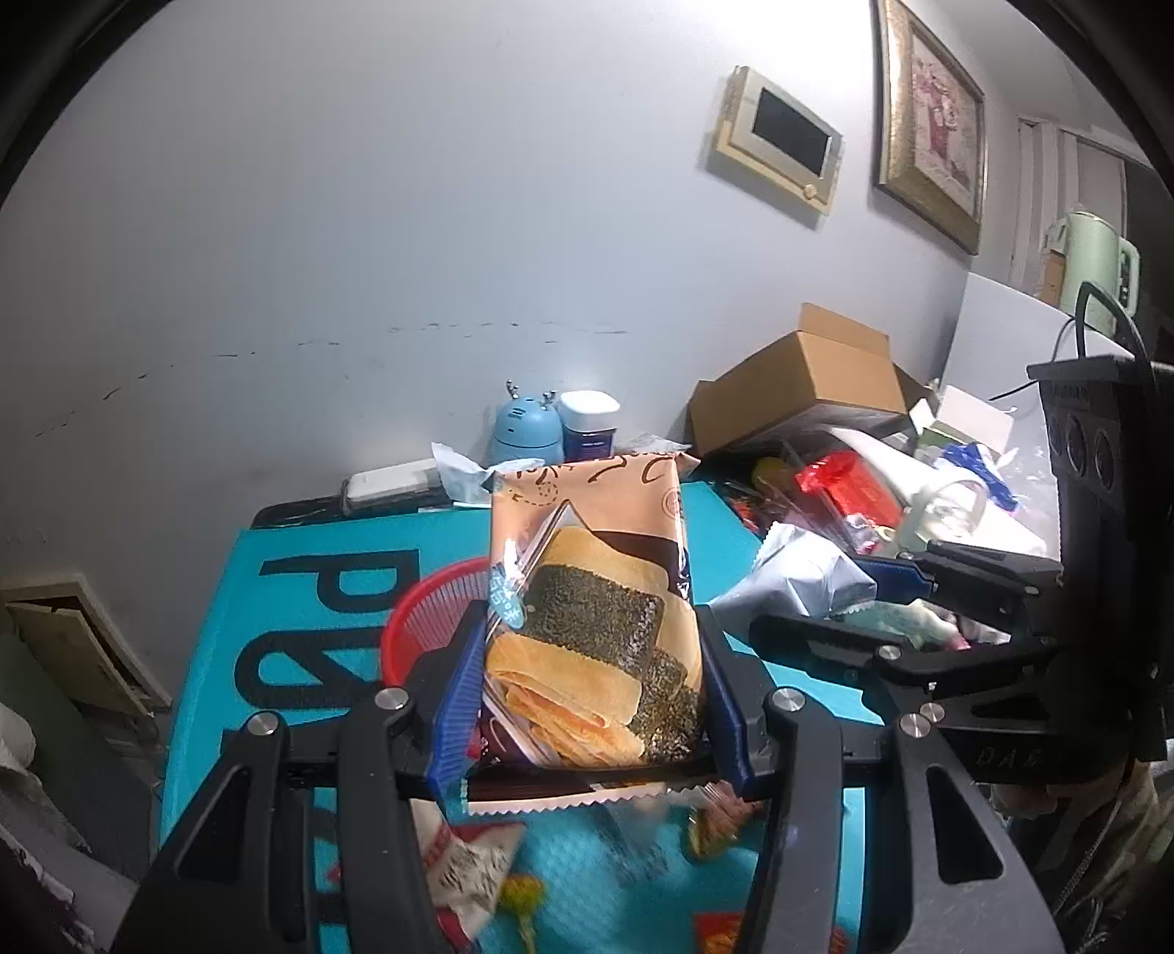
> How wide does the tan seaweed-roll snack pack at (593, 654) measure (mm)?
Something like 49 mm.
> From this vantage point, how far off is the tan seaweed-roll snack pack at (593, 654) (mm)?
The tan seaweed-roll snack pack at (593, 654) sits about 101 mm away.
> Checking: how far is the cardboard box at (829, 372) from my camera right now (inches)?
Close to 18 in.
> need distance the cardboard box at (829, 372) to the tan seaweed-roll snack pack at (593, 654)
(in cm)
Around 49 cm.
